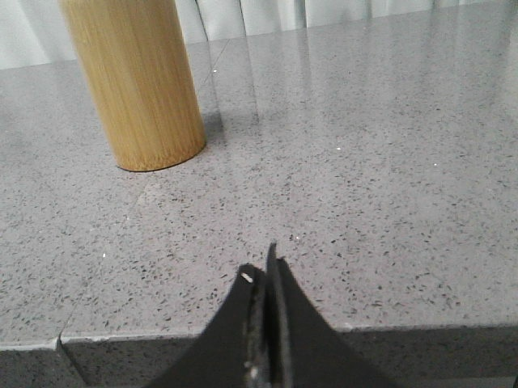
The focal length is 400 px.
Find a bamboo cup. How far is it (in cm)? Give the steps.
Position in the image: (138, 82)
Edges: (89, 89), (189, 66)
Size in pixels = sqrt((189 - 89)^2 + (89 - 66)^2) = 103 px
Physical size: about 7.7 cm
Depth = focal length * physical size / size in pixels = 400 * 7.7 / 103 = 29.9 cm
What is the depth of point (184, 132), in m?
0.32
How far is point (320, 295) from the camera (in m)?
0.19
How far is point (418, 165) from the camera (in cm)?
27.2
